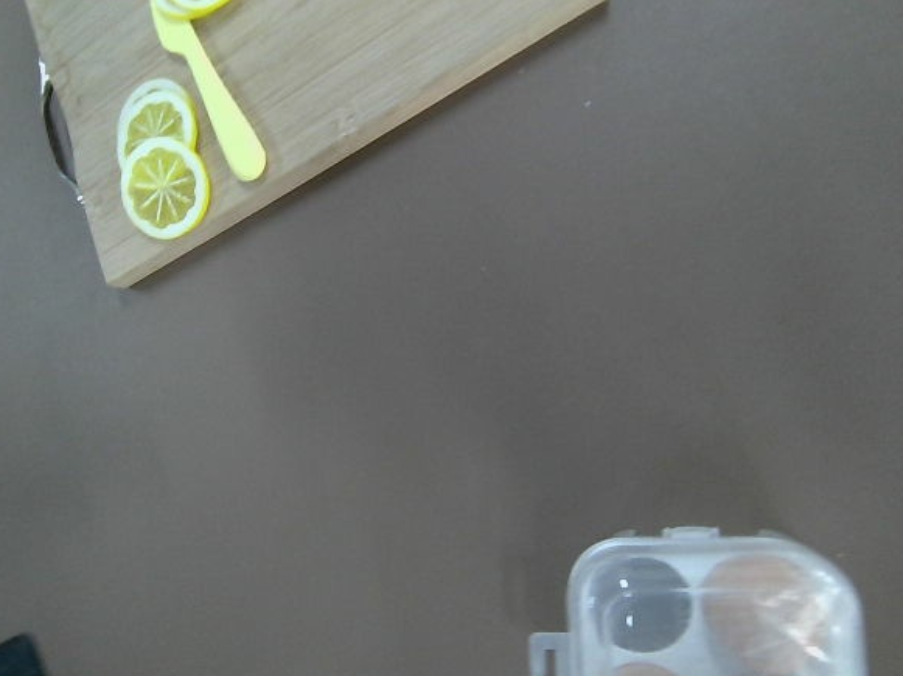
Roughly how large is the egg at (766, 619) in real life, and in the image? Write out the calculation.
Physical size ≈ 4.5 cm
Edges: (766, 555), (766, 672)
Size in the image = 672 - 555 = 117 px
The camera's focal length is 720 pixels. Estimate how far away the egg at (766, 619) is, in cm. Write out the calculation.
Depth = focal length × physical size / size in the image = 720 × 4.5 / 117 = 27.7 cm
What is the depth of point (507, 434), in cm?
35.8
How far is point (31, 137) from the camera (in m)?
0.507
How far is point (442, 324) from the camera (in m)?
0.375
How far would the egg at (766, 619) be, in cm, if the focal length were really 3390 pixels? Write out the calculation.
Depth = focal length × physical size / size in the image = 3390 × 4.5 / 117 = 130.4 cm
